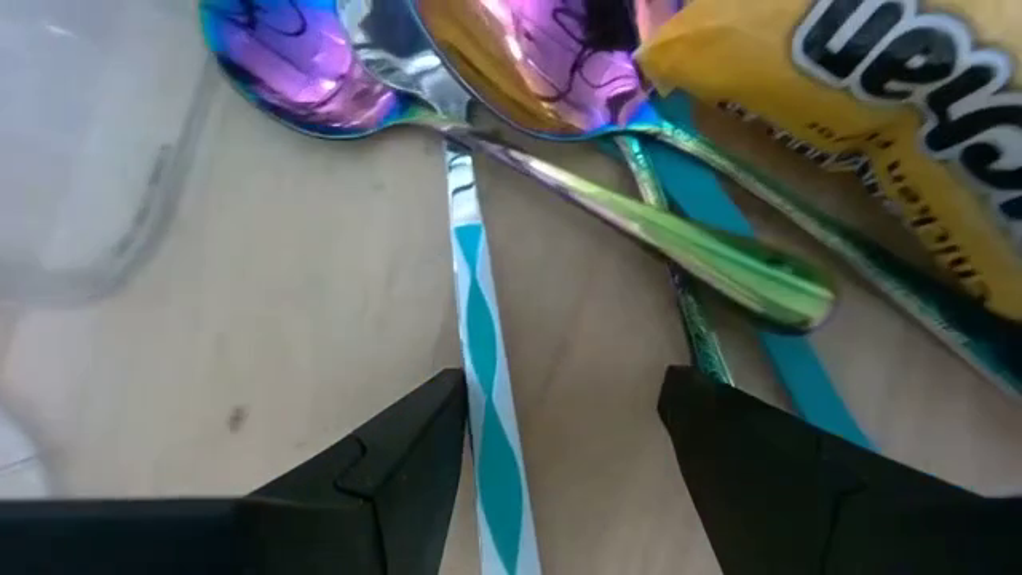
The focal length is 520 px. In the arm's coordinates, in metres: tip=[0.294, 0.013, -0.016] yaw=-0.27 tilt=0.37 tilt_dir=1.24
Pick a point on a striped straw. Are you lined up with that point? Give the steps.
Striped straw: at (478, 326)
Going straight down, the gripper lands at: (563, 383)
Error right in the image ≈ -0.017 m
Error up in the image ≈ 0.013 m
Image right, in the arm's axes = (cos(yaw), sin(yaw)) = (cos(-0.27), sin(-0.27)) = (0.964, -0.267)
Image up, in the arm's axes = (-sin(yaw), cos(yaw)) = (0.267, 0.964)
Move = error right × image right + error up × image up = -0.017 × (0.964, -0.267) + 0.013 × (0.267, 0.964) = (-0.013, 0.017) m
Goal = tip + move = (0.294, 0.013) + (-0.013, 0.017) = (0.281, 0.030) m
Length of the move = √((-0.013)² + 0.017²) = 0.021 m
Lined up (within 0.02 m)? 0.021 ≥ 0.02, so no
